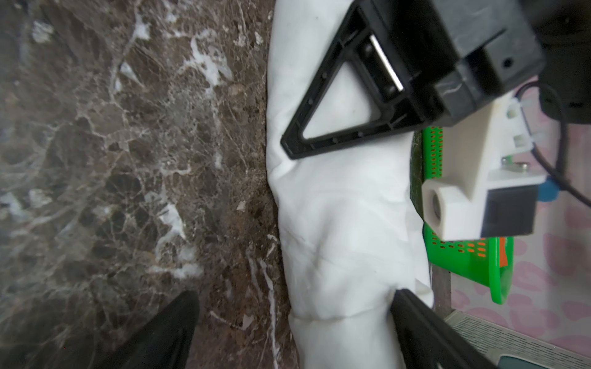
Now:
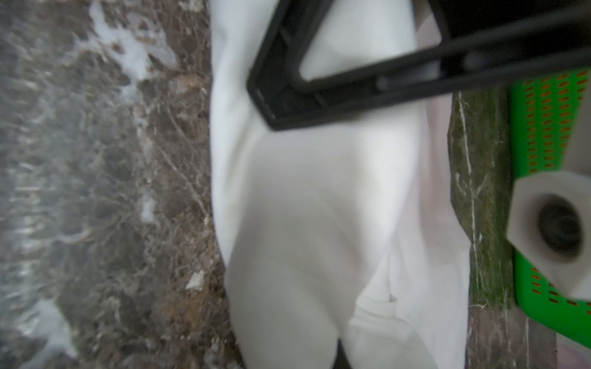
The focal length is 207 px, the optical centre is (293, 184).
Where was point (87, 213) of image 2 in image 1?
[190, 159]
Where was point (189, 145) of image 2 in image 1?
[238, 126]
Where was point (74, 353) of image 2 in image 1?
[184, 236]
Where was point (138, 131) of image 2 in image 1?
[213, 115]
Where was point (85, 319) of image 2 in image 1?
[189, 218]
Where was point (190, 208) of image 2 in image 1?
[238, 163]
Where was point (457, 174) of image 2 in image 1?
hidden
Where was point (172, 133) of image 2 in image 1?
[230, 118]
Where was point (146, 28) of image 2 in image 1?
[217, 55]
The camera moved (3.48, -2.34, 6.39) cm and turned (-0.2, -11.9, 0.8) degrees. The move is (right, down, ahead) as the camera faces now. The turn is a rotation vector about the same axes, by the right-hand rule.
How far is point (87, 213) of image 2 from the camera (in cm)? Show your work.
Match in image 1: (190, 159)
Lens distortion: small
Corrected for the turn = (190, 159) rotated by (0.2, 11.9, -0.8) degrees = (239, 161)
Parallax in x = 239 - 87 = 152 px
Pixels from centre = 239 - 293 = -54 px
Depth = (focal length * move right - pixels from centre * move ahead) / parallax = (207 * 3.48 - (-54) * 6.39) / 152 = (720.36 - (-345.06)) / 152 = 1065.42 / 152 = 7.0 cm
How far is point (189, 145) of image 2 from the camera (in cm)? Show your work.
Match in image 1: (238, 126)
Lens distortion: small
Corrected for the turn = (238, 126) rotated by (0.2, 11.9, -0.8) degrees = (281, 128)
Parallax in x = 281 - 189 = 92 px
Pixels from centre = 281 - 293 = -12 px
Depth = (focal length * move right - pixels from centre * move ahead) / parallax = (207 * 3.48 - (-12) * 6.39) / 92 = (720.36 - (-76.68)) / 92 = 797.04 / 92 = 8.7 cm
